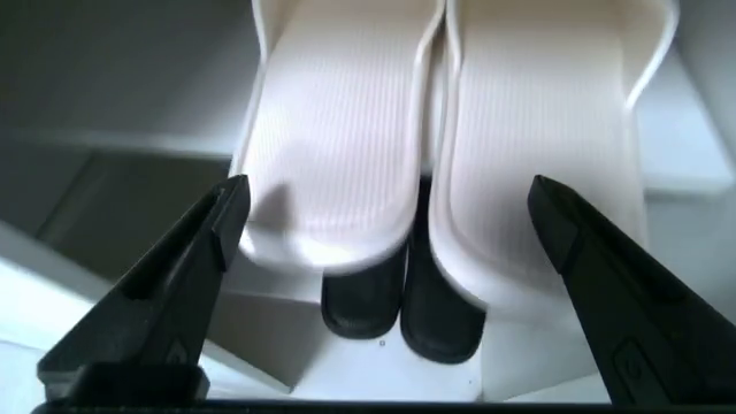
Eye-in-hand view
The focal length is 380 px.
- In this picture, how far from the camera is the point at (377, 372), in cm? Roughly is fine.
- 61 cm
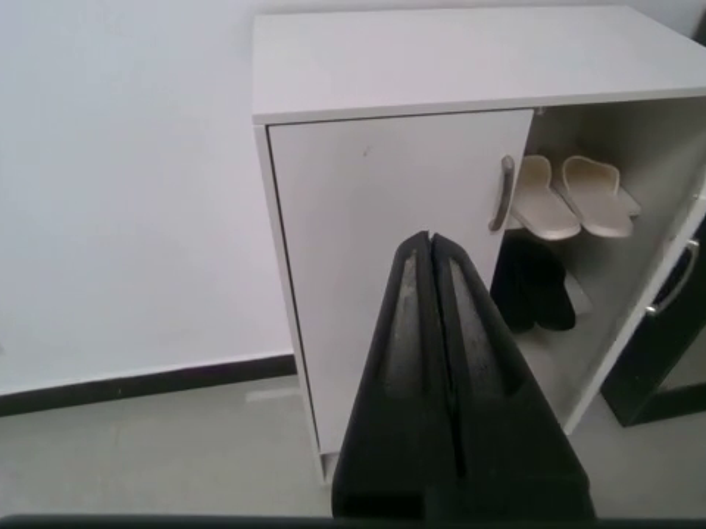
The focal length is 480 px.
- In this picture, how far from the camera is the point at (587, 52), in cm? Roughly is fine.
- 58 cm
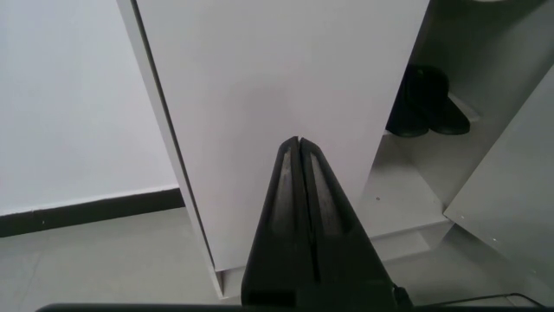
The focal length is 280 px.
- In this picture, how far from the camera is the point at (176, 228), in cm? Roughly is fine.
- 79 cm
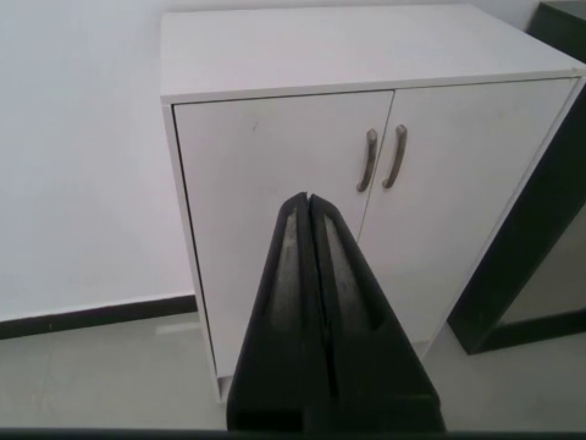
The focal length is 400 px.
- In this picture, how far from the camera is the point at (390, 160), in cm? Roughly is fine.
- 60 cm
